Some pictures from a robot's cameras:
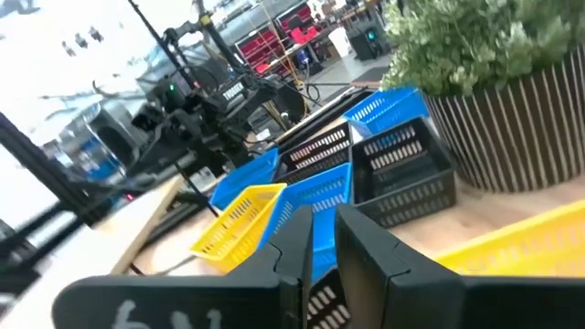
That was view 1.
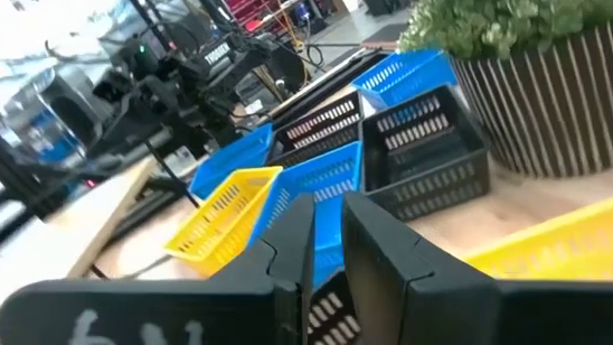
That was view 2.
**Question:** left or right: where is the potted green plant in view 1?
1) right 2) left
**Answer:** 1

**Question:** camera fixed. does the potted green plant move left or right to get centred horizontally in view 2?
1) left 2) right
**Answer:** 1

